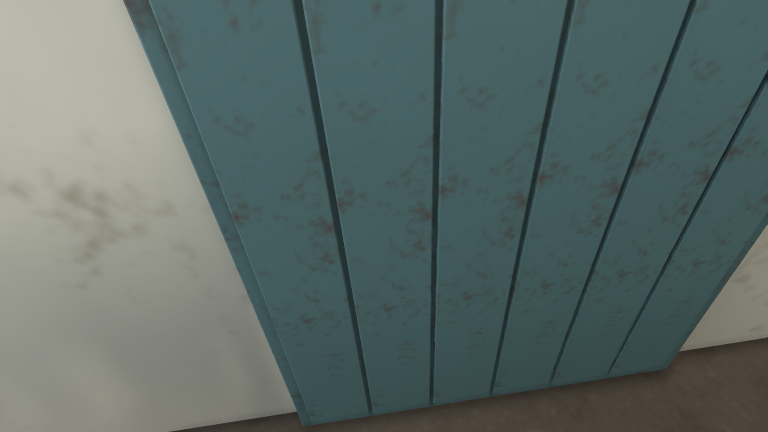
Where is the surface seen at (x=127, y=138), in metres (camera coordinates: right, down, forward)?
(-0.321, -0.097, 0.550)

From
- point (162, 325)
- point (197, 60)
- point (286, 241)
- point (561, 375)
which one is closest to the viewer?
point (197, 60)

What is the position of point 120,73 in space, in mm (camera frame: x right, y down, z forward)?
(-298, -161, 498)

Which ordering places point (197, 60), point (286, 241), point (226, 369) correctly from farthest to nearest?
point (226, 369) > point (286, 241) > point (197, 60)

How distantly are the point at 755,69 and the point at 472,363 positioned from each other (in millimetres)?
682

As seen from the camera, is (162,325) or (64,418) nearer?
(162,325)

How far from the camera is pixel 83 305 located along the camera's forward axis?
0.732 meters

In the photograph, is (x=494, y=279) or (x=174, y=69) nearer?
(x=174, y=69)

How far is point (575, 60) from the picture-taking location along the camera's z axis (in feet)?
1.667

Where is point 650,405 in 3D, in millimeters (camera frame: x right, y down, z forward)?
(620, 441, 1023)

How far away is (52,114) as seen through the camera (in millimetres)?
518

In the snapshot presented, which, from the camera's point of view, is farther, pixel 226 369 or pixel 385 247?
pixel 226 369

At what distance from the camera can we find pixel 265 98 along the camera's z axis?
19.26 inches

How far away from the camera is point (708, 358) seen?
3.611ft

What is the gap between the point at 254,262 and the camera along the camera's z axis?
25.68 inches

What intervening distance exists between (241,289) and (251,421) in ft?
1.562

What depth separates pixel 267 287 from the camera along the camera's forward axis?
69.2 centimetres

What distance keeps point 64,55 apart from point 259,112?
0.215 meters

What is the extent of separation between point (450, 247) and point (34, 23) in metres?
0.576

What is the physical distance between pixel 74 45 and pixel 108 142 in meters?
0.120

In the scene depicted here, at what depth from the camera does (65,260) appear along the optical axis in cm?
66.5

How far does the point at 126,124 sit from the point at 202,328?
0.422 m

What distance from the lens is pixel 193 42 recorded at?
1.448ft
